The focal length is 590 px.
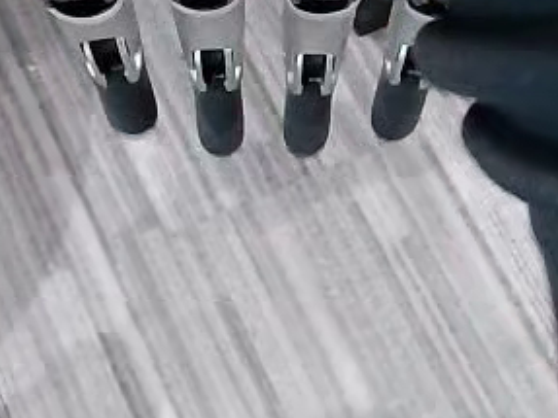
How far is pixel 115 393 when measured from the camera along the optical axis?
547 mm

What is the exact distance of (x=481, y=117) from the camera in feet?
0.221

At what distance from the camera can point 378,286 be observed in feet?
1.942

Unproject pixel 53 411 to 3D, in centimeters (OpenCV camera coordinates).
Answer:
(-21.5, 19.3, 54.1)

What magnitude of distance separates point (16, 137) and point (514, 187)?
0.622 meters

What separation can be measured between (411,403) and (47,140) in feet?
1.478

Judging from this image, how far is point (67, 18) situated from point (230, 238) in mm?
471

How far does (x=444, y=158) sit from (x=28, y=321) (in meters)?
0.453

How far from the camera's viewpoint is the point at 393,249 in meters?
0.603

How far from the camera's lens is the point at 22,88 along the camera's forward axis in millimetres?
626

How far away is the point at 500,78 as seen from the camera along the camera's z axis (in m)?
0.060

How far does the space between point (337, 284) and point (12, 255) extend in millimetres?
323

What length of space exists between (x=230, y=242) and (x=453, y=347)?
24.9cm

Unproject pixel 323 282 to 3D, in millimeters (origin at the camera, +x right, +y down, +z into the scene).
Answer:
(46, 76, 591)

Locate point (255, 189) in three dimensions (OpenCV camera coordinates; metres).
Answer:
(-0.024, -0.018, 0.613)

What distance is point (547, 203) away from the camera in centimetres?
6.3

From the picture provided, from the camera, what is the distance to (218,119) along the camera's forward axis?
0.646ft

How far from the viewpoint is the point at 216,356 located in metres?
0.563
